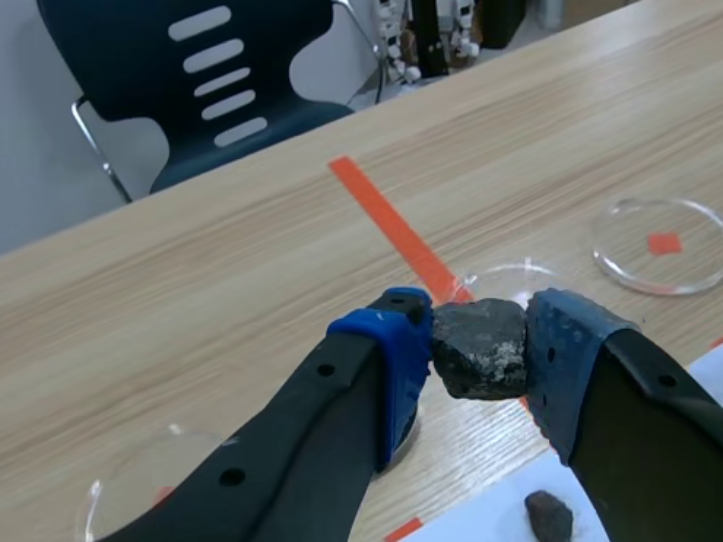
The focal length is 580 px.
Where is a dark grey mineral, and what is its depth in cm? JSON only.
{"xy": [481, 346], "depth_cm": 13.8}
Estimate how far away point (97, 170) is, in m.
1.017
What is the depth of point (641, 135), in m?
0.474
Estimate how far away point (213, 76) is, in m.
1.015
